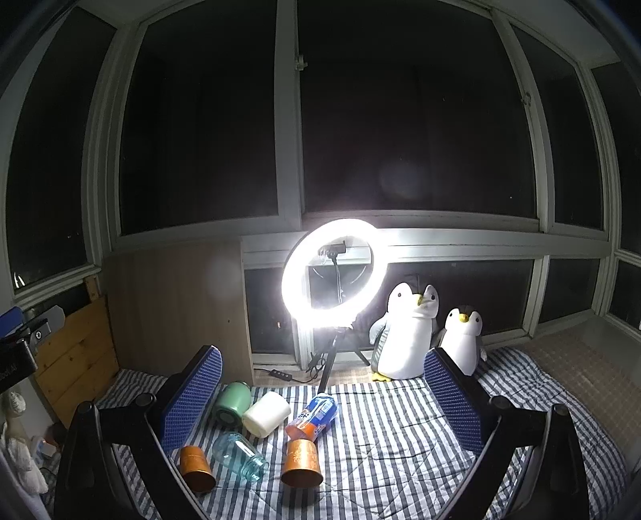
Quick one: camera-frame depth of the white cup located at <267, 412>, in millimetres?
Approximately 522 mm.

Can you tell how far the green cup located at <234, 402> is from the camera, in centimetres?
I'd estimate 54.5 cm.

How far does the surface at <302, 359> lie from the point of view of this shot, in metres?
About 0.820 m.

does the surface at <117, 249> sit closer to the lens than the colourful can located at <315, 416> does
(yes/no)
No

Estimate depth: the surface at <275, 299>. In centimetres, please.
Looks like 82.3 cm.

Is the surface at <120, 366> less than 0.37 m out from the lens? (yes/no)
No

